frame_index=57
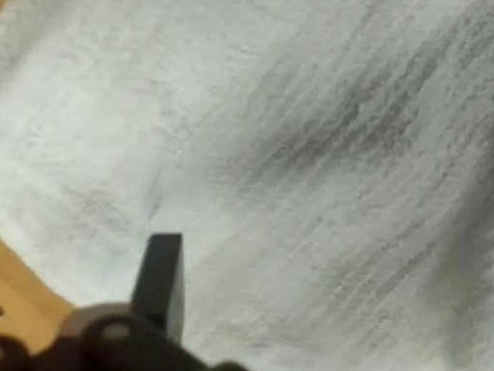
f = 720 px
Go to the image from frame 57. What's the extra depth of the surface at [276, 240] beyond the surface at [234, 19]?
1.3 inches.
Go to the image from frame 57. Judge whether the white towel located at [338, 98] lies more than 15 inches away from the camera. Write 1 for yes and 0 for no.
0
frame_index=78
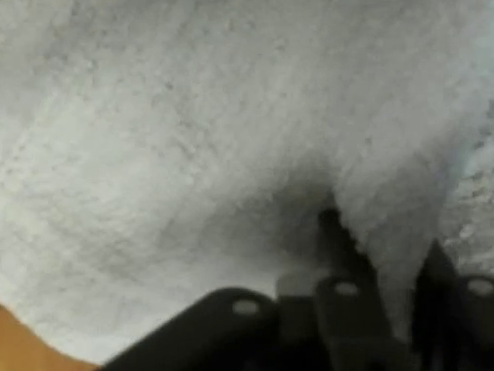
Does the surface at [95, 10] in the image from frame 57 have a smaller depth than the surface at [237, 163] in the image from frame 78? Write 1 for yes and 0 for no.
0
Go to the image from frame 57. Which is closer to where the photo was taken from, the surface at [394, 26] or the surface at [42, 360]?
The surface at [42, 360].
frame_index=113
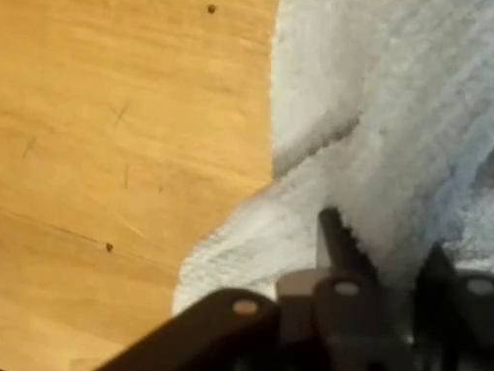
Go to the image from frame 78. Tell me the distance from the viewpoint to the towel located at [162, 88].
6.1 inches.
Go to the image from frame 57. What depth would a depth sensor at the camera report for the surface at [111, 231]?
8.7 inches.
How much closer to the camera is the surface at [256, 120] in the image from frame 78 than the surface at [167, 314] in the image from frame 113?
11.6 inches.
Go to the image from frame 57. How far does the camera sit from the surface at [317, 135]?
8.1 inches.
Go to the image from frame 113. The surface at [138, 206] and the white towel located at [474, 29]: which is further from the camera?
The surface at [138, 206].
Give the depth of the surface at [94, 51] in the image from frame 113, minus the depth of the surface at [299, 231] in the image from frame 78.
8.2 inches.
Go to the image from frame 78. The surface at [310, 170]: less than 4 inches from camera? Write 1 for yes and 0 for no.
0
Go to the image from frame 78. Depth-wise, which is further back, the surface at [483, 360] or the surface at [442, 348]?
The surface at [442, 348].
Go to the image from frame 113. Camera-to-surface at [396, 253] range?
5.4 inches.
